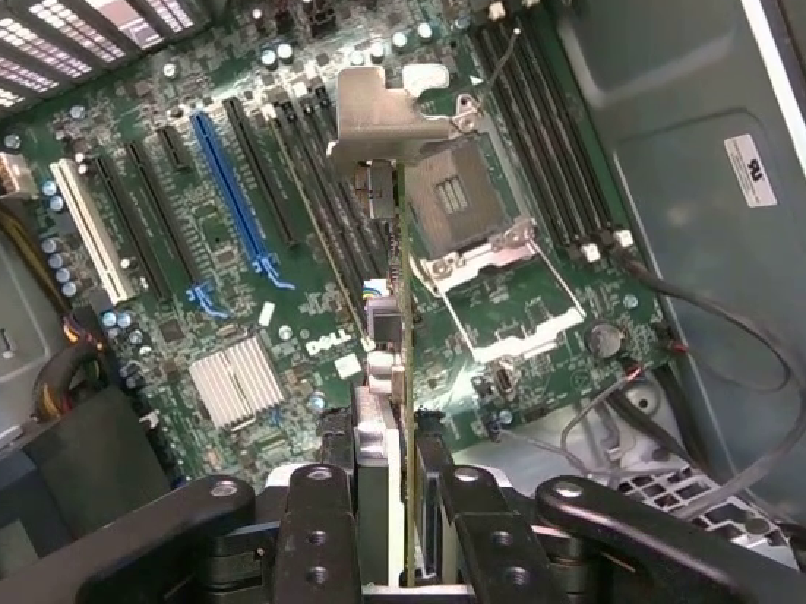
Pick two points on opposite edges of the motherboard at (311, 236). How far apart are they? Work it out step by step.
Real size ≈ 30.4 cm
Opposite edges: (103, 327), (586, 117)
Size in pixels = √((586 - 103)² + (327 - 117)²) = 527 px
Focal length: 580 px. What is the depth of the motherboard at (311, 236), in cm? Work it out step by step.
Depth = focal length · real size / size in pixels = 580 · 30.4 / 527 = 33.5 cm
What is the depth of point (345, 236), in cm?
33.2
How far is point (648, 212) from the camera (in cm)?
31.6
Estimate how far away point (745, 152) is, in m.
0.226
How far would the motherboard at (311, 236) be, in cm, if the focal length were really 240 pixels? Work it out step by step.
Depth = focal length · real size / size in pixels = 240 · 30.4 / 527 = 13.8 cm
